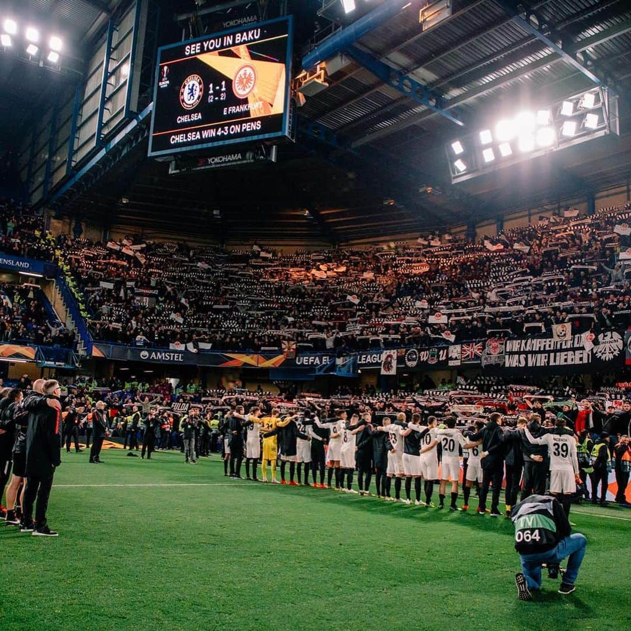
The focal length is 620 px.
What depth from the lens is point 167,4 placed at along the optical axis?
3475 centimetres

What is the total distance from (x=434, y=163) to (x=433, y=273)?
658cm

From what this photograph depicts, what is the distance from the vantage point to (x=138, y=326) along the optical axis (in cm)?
3844

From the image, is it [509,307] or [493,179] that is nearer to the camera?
[509,307]

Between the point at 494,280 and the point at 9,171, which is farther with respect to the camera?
the point at 9,171

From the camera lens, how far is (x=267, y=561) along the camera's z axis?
716 centimetres

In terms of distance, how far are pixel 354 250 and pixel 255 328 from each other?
9.84m

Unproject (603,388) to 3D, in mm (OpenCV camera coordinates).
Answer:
(10993, 2801, 23734)

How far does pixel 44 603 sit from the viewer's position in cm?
515

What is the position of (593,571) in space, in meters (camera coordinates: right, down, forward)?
(3.34, 3.08, 7.47)

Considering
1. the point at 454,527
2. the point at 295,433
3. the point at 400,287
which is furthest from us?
the point at 400,287

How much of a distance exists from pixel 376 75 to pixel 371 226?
1821 cm

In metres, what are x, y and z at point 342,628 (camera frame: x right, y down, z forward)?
(0.22, 2.54, 5.03)

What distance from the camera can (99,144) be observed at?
3609 cm

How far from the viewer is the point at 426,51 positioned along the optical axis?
85.7 feet

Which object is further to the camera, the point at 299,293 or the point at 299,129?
the point at 299,293

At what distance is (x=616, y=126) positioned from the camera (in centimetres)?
2392

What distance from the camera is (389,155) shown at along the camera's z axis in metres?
35.5

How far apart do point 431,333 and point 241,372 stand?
1688 centimetres

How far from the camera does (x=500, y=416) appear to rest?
1268 cm

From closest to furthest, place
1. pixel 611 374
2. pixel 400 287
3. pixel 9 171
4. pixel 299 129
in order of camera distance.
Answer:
pixel 611 374
pixel 299 129
pixel 400 287
pixel 9 171

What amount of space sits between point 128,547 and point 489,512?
7.72m

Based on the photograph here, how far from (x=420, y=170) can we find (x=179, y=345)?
59.0 ft
